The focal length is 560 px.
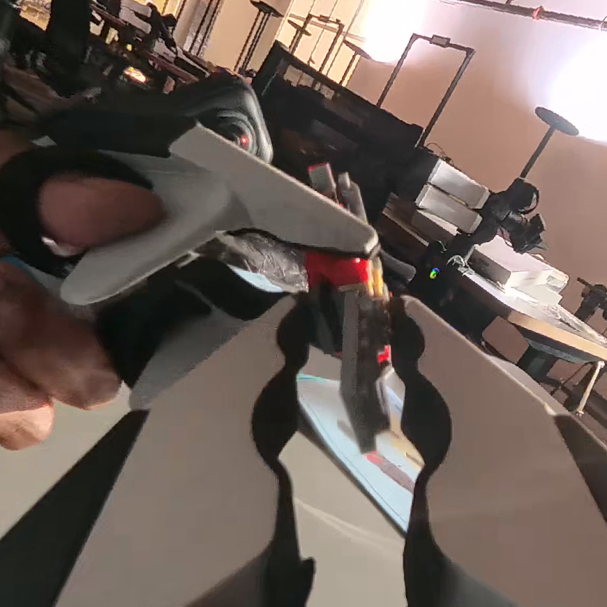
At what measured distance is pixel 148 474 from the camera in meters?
0.083

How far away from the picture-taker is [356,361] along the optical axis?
0.126 m

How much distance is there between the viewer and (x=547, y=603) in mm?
61

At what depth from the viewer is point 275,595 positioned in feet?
0.228

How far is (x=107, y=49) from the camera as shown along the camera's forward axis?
3.329m

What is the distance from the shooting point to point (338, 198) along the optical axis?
16.1cm

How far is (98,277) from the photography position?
0.485 ft
